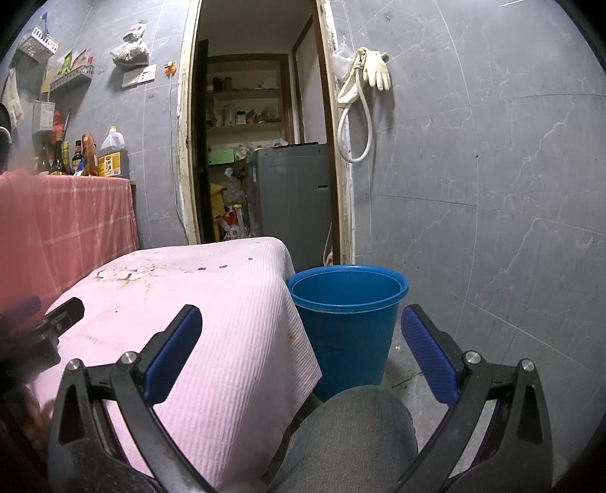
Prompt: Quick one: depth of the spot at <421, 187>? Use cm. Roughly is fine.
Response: Roughly 73 cm.

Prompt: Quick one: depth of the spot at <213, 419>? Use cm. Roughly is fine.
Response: Roughly 13 cm.

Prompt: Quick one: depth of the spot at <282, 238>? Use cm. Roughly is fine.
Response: Roughly 140 cm.

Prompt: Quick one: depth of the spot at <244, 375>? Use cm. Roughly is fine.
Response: Roughly 18 cm.

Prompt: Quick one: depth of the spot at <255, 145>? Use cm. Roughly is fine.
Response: Roughly 211 cm.

